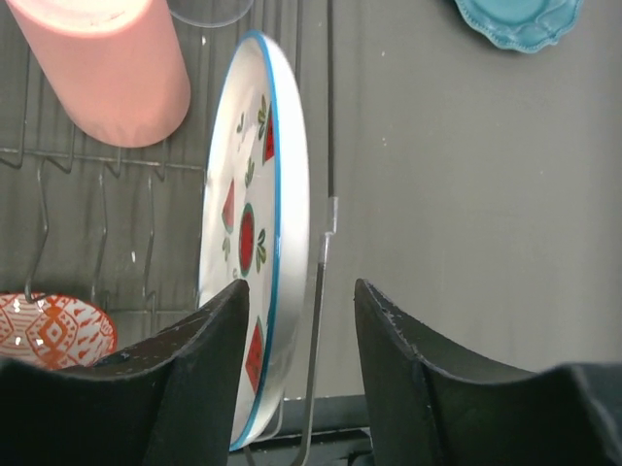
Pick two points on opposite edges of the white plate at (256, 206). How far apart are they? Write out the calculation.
True size ≈ 15.8 cm
Opposite edges: (241, 446), (268, 37)
Size in pixels = √((268 - 241)² + (446 - 37)²) = 410 px
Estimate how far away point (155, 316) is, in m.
0.299
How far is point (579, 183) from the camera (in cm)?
44.7
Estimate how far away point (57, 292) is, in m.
0.278
